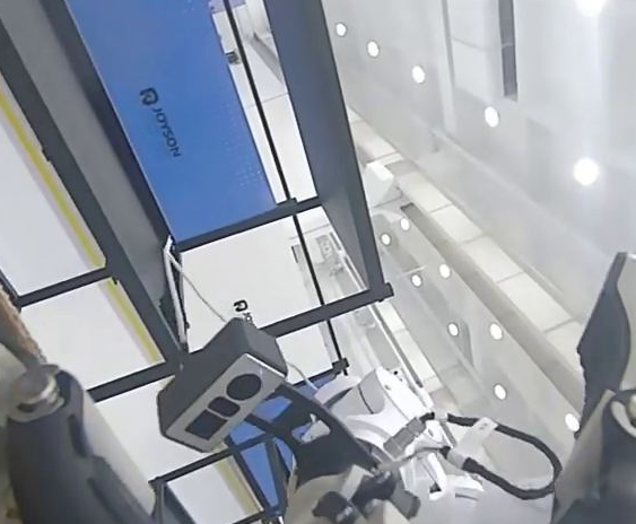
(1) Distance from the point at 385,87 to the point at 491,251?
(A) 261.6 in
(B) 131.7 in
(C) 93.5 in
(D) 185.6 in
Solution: C
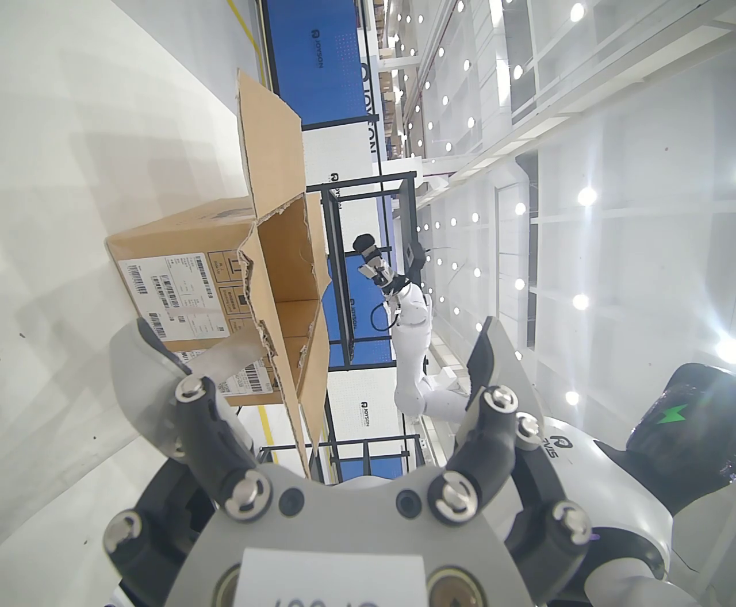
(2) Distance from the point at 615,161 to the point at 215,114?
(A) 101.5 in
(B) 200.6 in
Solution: B
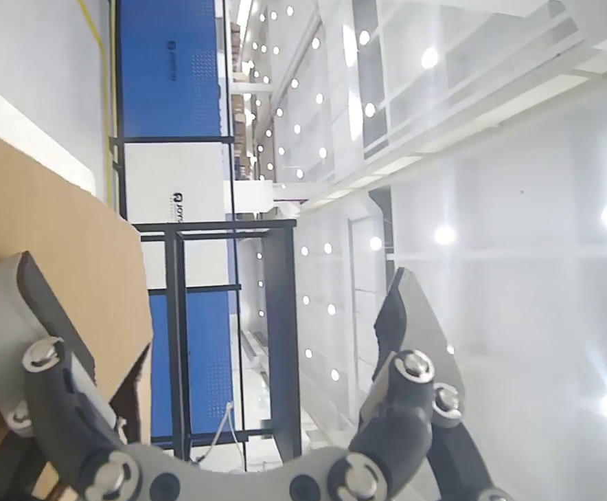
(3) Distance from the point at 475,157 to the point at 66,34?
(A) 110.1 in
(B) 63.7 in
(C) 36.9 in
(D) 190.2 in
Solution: D
